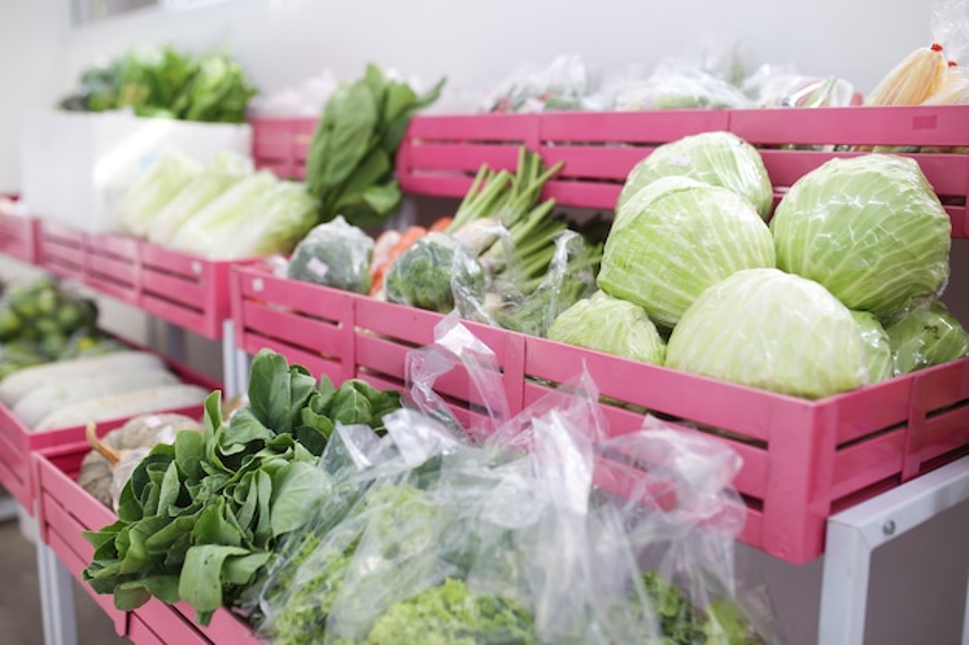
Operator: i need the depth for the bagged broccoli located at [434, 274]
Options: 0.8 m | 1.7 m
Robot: 1.7 m
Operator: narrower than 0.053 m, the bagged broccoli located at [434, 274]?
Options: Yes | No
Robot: No
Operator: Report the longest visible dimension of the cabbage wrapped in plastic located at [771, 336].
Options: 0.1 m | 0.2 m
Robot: 0.2 m
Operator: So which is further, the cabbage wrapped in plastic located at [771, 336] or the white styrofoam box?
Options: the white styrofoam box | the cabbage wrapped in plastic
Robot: the white styrofoam box
